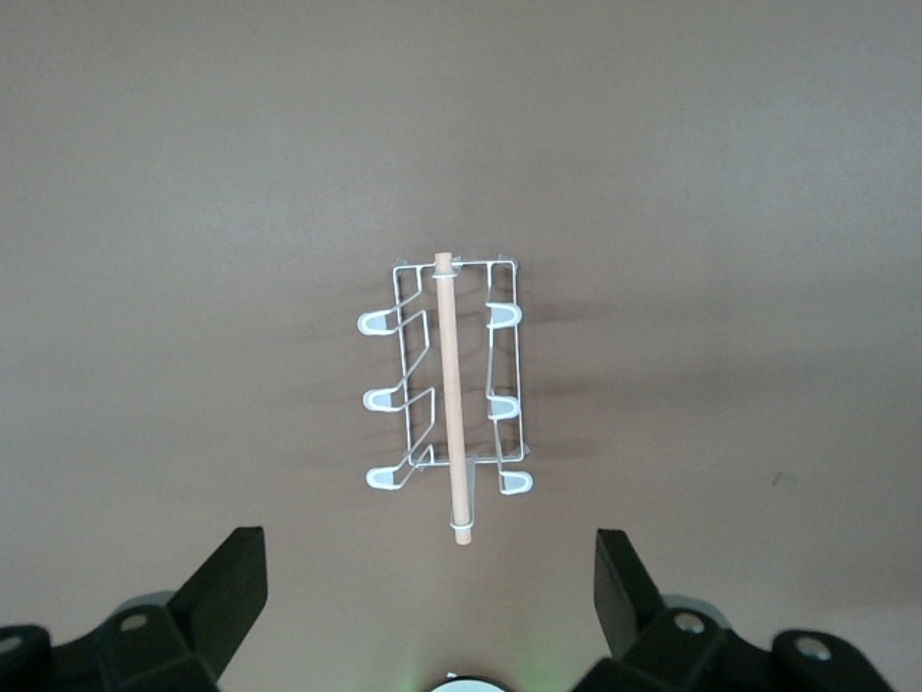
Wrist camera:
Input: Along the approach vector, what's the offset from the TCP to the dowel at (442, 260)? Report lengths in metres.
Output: About 0.287 m.
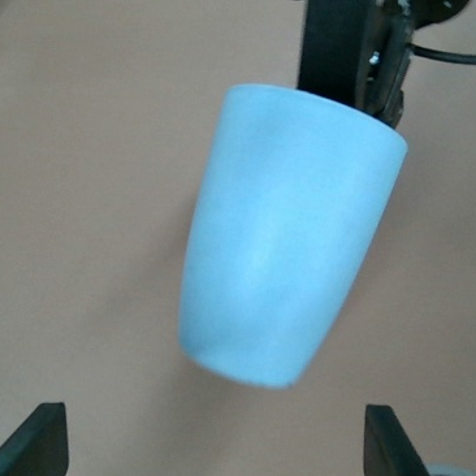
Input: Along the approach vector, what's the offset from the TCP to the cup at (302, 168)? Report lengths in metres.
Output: About 0.094 m.
